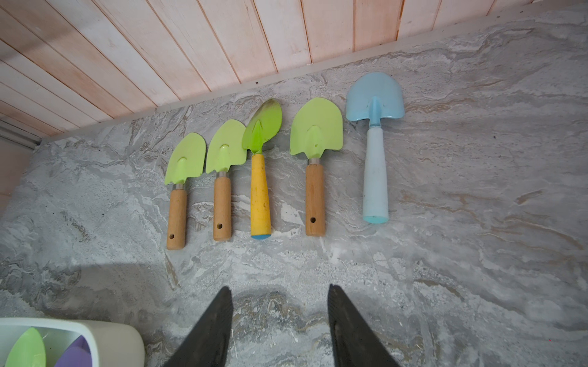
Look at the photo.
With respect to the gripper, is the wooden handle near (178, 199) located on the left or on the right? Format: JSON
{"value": "left"}

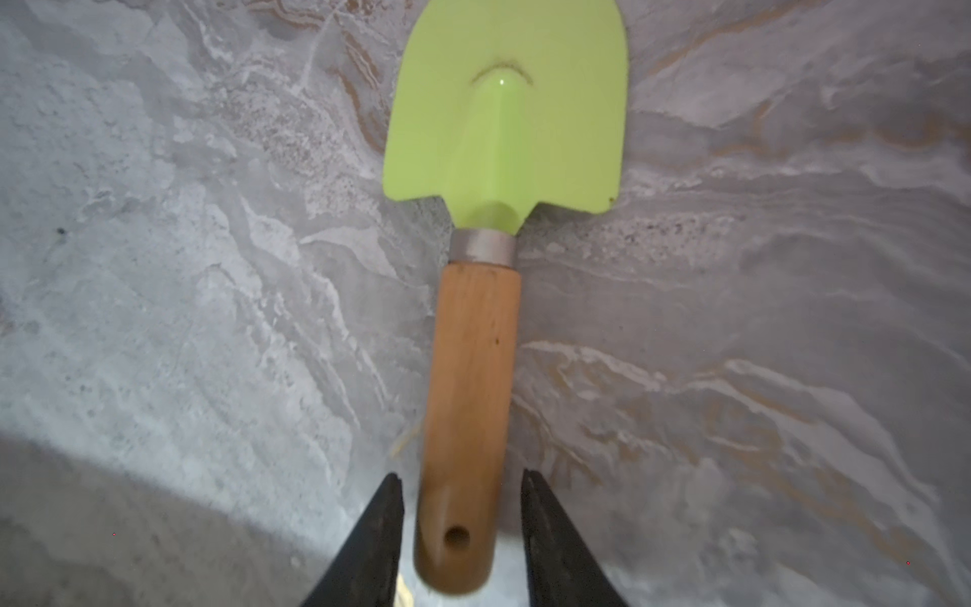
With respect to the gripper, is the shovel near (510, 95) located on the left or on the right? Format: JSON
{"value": "right"}

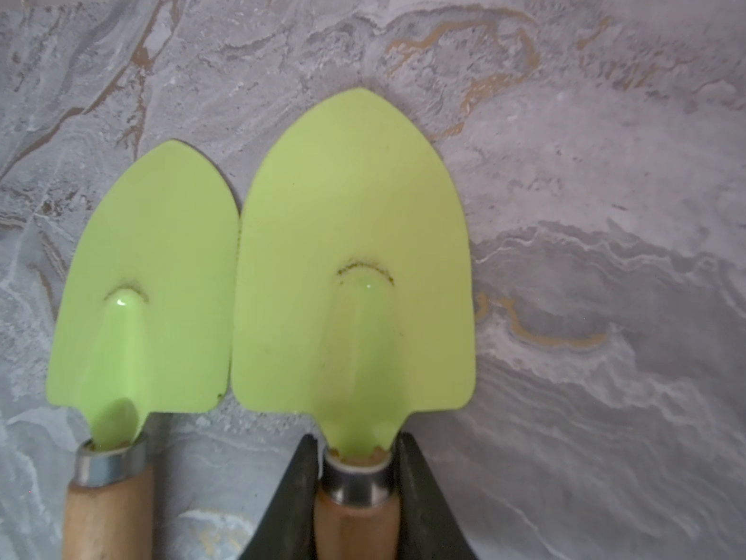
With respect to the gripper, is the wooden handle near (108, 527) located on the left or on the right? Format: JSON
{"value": "left"}

